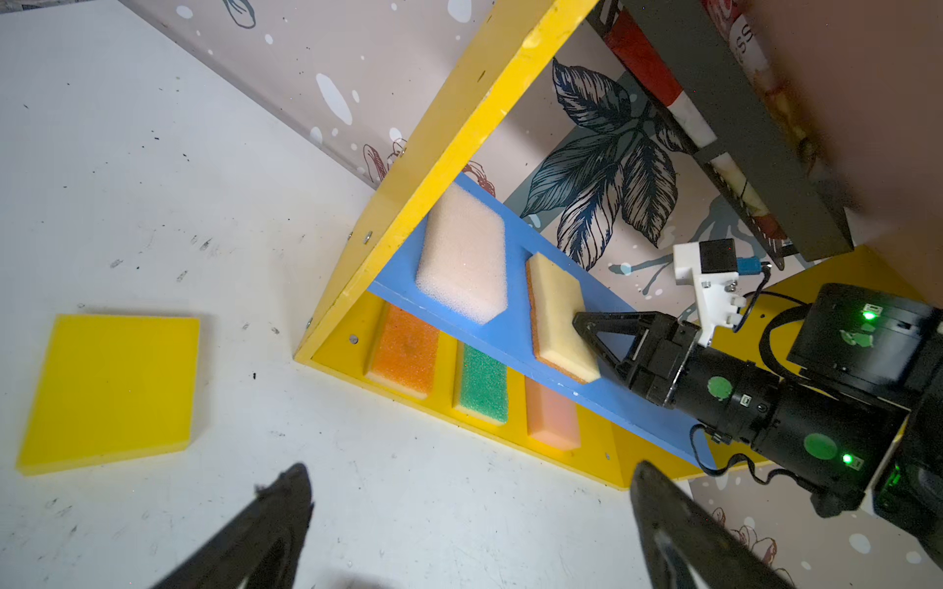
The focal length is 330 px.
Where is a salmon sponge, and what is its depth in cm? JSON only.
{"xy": [463, 264], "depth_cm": 25.4}
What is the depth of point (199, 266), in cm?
29.6
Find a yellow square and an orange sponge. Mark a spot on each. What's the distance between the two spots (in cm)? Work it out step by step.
Yellow square: at (113, 406), depth ≈ 20.8 cm
Orange sponge: at (401, 364), depth ≈ 33.9 cm
Gap in the image plane ≈ 15.4 cm
Depth gap = 33.9 - 20.8 = 13.1 cm
Total distance = √(gap in the image plane² + depth gap²) = √(15.4² + 13.1²) = 20.2 cm
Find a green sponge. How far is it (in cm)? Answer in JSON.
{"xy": [479, 371], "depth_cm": 40.5}
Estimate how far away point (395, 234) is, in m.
0.197
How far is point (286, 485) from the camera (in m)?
0.082
